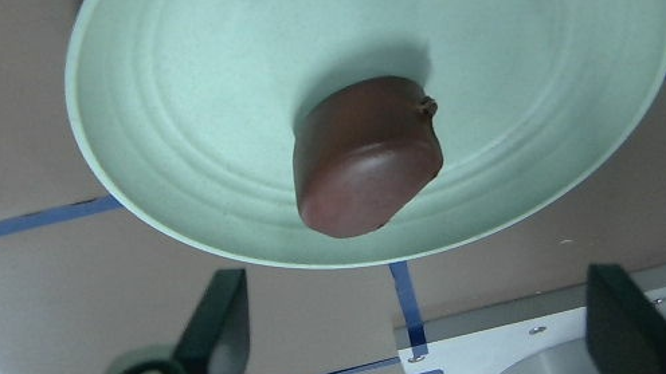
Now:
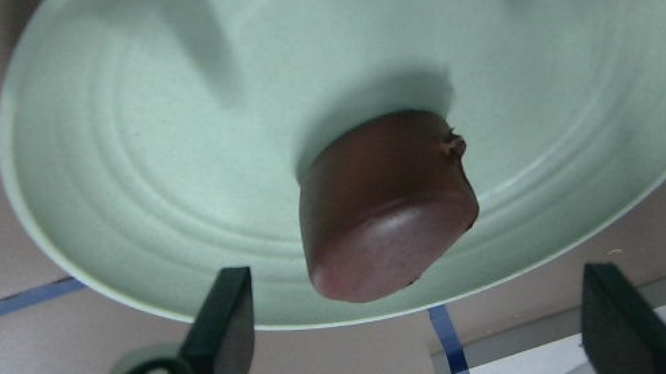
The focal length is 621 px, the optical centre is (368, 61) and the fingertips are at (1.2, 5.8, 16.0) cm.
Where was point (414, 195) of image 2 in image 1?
[391, 140]
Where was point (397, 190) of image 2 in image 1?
[377, 136]
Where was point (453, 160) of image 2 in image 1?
[425, 118]
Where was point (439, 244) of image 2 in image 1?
[408, 188]
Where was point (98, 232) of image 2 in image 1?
[125, 151]
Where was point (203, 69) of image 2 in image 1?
[229, 19]
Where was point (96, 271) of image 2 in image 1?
[120, 183]
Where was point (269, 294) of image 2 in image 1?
[259, 231]
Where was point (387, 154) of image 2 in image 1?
[371, 107]
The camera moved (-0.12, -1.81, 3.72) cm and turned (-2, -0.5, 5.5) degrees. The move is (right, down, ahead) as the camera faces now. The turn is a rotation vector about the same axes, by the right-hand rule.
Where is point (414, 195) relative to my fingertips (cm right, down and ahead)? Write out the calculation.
Same point in image 1: (391, 140)
Lens distortion: small
Without the rotation = (391, 140) rotated by (2, 0.5, -5.5) degrees = (403, 115)
Shift in y = 115 − 195 = -80 px
Pixels from centre = 115 − 61 = 54 px
Depth = (focal length × move down − pixels from centre × move ahead) / shift = (621 × (-1.81) − 54 × 3.72) / (-80) = (-1124.01 − 200.88) / (-80) = -1324.89 / (-80) = 16.6 cm
Right of the camera = (x − centre x) × depth / focal length = (414 − 368) × 16.6 / 621 = 1.2 cm
Down from the camera = (y − centre y) × depth / focal length = (195 − 61) × 16.6 / 621 = 3.6 cm
From the fingertips = (right, down, depth) − fingertips = (1.2, 3.6, 16.6) − (1.2, 5.8, 16.0) = (0.0, -2.2, 0.6) cm
Between the fingers? no
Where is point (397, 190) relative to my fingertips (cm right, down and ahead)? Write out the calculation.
Same point in image 1: (377, 136)
Lens distortion: small
Without the rotation = (377, 136) rotated by (2, 0.5, -5.5) degrees = (388, 113)
Shift in y = 113 − 190 = -77 px
Pixels from centre = 113 − 61 = 52 px
Depth = (focal length × move down − pixels from centre × move ahead) / shift = (621 × (-1.81) − 52 × 3.72) / (-77) = (-1124.01 − 193.44) / (-77) = -1317.45 / (-77) = 17.1 cm
Right of the camera = (x − centre x) × depth / focal length = (397 − 368) × 17.1 / 621 = 0.8 cm
Down from the camera = (y − centre y) × depth / focal length = (190 − 61) × 17.1 / 621 = 3.6 cm
From the fingertips = (right, down, depth) − fingertips = (0.8, 3.6, 17.1) − (1.2, 5.8, 16.0) = (-0.4, -2.2, 1.1) cm
Between the fingers? no
